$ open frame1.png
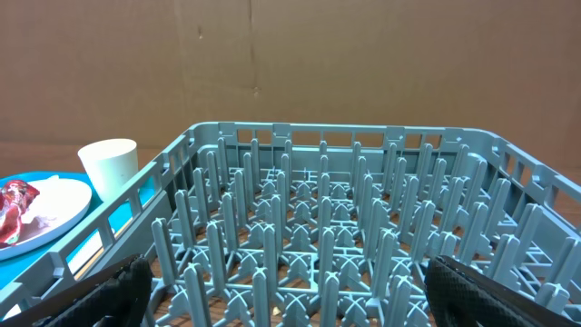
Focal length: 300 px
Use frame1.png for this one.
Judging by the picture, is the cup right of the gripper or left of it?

left

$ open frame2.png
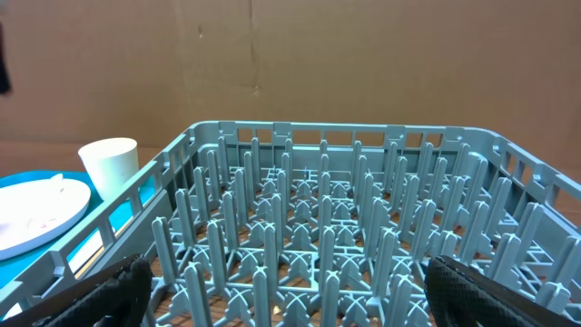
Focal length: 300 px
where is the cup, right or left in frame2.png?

left

